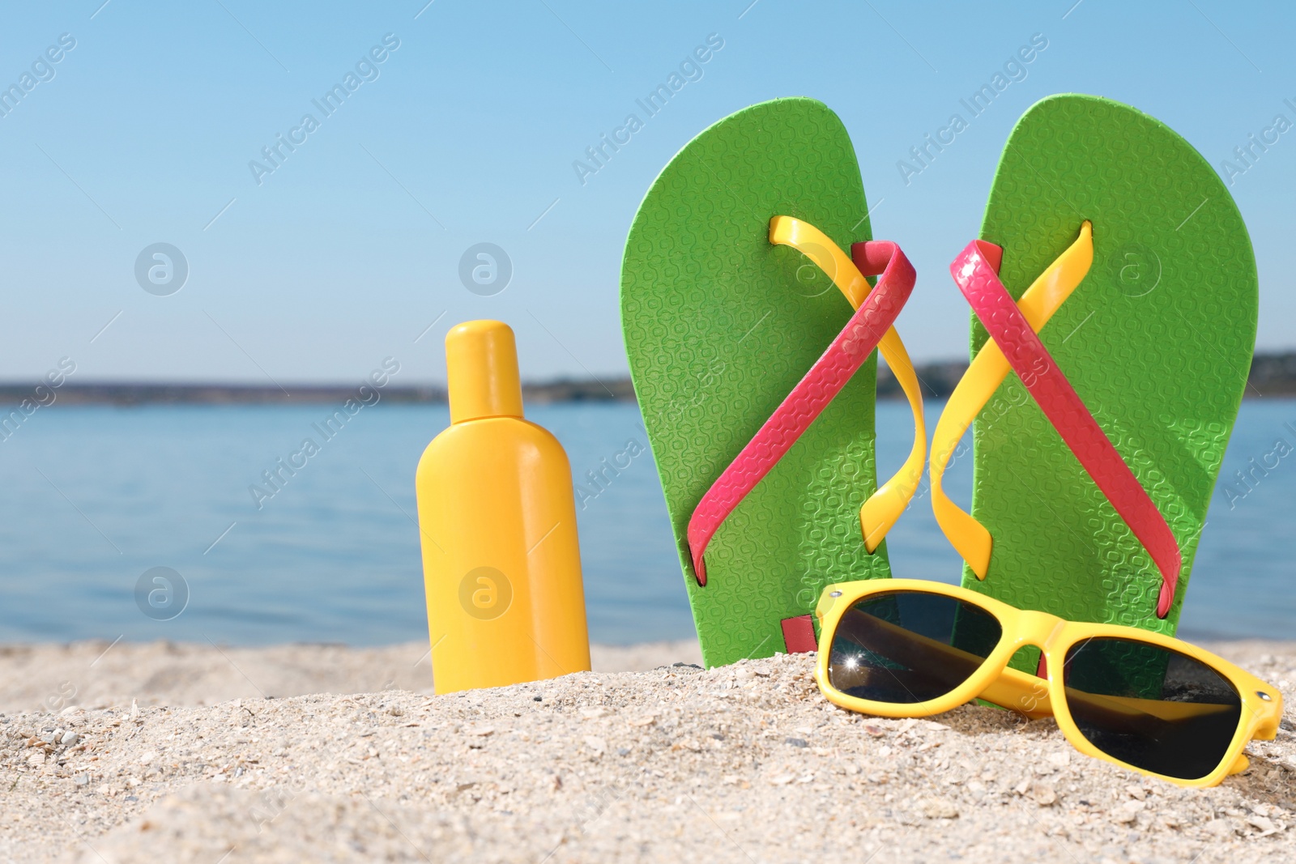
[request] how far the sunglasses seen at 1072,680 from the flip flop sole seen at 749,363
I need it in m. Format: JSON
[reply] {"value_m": 0.171}
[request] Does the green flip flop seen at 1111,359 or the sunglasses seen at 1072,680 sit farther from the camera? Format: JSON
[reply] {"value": "green flip flop"}
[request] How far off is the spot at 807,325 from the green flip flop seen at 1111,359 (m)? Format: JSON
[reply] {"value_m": 0.116}
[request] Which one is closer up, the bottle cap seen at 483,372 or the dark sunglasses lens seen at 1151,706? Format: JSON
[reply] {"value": "dark sunglasses lens"}
